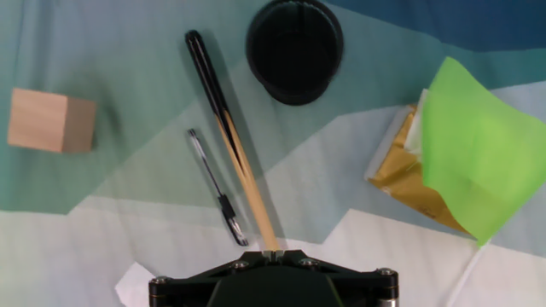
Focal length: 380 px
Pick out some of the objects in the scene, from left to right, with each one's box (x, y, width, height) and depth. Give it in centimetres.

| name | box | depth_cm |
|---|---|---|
| wooden block | [8, 89, 88, 64] | 40.4 |
| white paper scrap | [115, 263, 39, 44] | 45.8 |
| black pen | [188, 129, 60, 117] | 44.9 |
| black cup | [246, 0, 98, 105] | 44.6 |
| gold foil packet | [365, 106, 102, 127] | 39.3 |
| white paper scrap | [404, 89, 23, 72] | 38.6 |
| green paper flag | [422, 57, 124, 189] | 38.4 |

